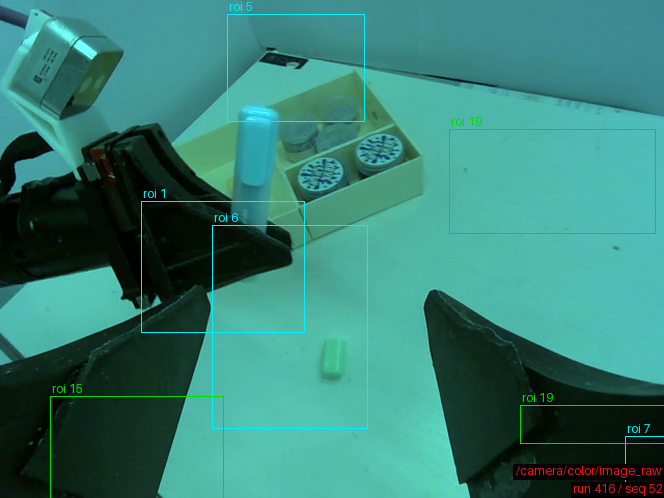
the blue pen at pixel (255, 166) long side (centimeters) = 7
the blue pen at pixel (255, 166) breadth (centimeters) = 2
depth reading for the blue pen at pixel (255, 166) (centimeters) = 25
